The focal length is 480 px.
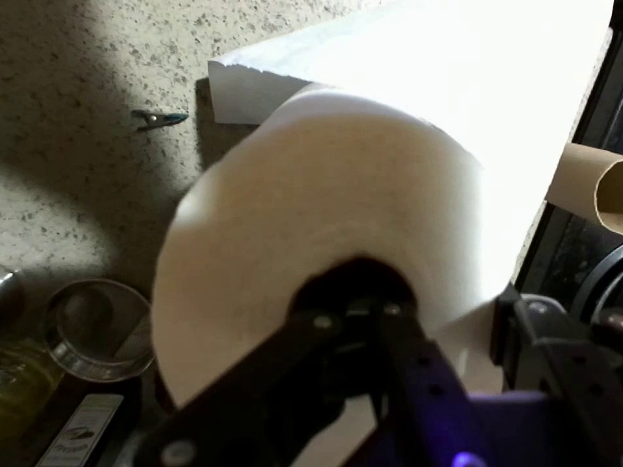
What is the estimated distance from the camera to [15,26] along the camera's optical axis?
49.0 centimetres

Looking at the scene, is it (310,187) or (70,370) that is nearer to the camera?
(310,187)

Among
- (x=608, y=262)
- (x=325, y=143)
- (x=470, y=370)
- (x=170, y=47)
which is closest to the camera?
(x=325, y=143)

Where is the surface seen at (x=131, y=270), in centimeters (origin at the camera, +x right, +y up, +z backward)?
(-20.6, -4.3, -56.6)

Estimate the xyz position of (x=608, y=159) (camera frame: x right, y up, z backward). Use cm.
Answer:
(18.2, 4.6, -27.9)

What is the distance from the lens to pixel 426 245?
0.132m

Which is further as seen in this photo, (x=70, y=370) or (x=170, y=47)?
(x=70, y=370)

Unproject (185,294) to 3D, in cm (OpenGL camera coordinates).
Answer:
(-3.5, -1.7, -13.7)

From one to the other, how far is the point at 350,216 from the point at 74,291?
520 millimetres

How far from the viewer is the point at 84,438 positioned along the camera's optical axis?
1.643 feet

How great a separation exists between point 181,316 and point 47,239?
48.5 centimetres

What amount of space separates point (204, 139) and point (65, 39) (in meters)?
0.160

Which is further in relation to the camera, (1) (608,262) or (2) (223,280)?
(1) (608,262)

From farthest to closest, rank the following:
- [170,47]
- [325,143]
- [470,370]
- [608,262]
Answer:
[608,262]
[170,47]
[470,370]
[325,143]

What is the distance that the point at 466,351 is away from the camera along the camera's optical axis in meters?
0.143

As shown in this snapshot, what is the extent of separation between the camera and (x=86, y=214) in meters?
0.545

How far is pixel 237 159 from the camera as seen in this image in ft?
0.413

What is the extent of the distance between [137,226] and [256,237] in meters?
0.456

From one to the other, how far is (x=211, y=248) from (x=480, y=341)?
85 millimetres

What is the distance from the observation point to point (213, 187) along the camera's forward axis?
0.128m

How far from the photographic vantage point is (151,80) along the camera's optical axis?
507 millimetres

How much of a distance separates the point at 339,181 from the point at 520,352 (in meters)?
0.066

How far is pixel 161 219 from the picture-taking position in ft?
1.801
